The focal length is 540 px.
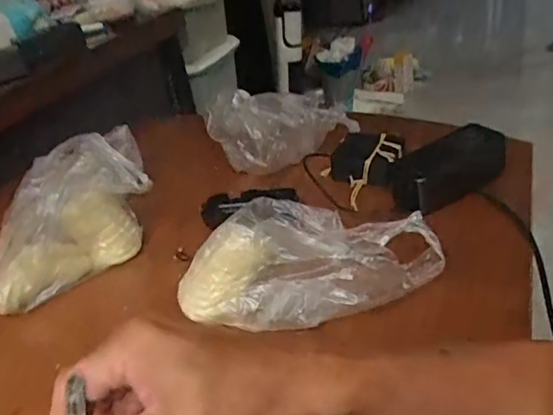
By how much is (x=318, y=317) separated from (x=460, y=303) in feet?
0.743

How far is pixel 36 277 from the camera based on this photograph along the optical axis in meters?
0.547

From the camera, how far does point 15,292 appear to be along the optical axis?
21.37 inches

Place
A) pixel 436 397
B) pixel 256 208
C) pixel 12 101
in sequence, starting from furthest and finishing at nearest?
pixel 12 101 > pixel 256 208 > pixel 436 397

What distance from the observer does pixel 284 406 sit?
0.266 m

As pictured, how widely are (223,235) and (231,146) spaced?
21.9cm

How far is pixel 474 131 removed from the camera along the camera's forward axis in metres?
0.659

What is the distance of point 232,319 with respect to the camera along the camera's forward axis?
0.492 metres

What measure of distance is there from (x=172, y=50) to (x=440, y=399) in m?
1.231

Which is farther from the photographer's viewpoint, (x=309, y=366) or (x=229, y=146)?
(x=229, y=146)

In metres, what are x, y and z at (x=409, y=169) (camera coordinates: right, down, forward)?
(0.175, -0.050, 0.713)

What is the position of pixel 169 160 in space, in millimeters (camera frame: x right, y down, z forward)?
(-264, -117, 1338)

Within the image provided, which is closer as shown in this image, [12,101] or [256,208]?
[256,208]

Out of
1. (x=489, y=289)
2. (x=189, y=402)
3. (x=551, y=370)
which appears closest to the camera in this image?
(x=189, y=402)

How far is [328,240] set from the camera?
1.823 feet

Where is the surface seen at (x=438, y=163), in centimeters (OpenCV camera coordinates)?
(21.2, -5.8, 71.2)

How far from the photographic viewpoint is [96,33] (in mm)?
1316

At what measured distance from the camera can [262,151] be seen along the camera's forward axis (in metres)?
0.708

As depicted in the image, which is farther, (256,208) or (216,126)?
(216,126)

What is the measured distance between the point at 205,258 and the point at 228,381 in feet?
0.881

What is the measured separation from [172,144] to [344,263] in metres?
0.879

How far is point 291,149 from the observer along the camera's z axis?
28.47 inches

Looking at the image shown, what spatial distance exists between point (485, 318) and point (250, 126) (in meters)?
0.361
